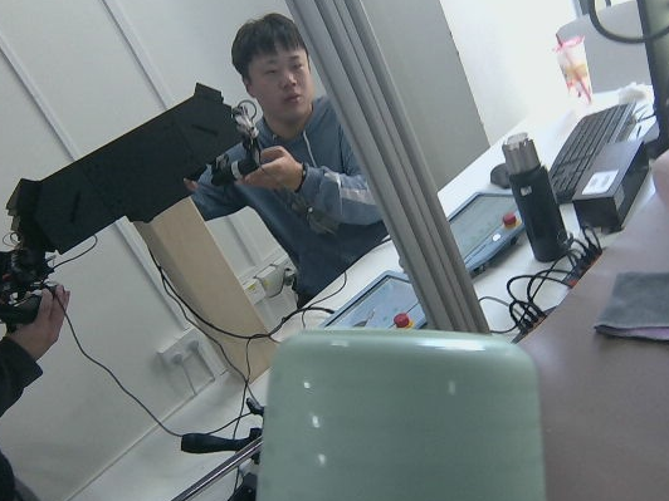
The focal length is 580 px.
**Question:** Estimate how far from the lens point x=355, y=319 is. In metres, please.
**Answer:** About 1.19 m.

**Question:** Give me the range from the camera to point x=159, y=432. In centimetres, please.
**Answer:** About 121 cm.

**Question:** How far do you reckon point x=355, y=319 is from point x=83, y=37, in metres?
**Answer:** Just about 1.80 m.

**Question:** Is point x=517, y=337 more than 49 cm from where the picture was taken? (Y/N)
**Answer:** Y

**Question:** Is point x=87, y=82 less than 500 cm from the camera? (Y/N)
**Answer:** Y

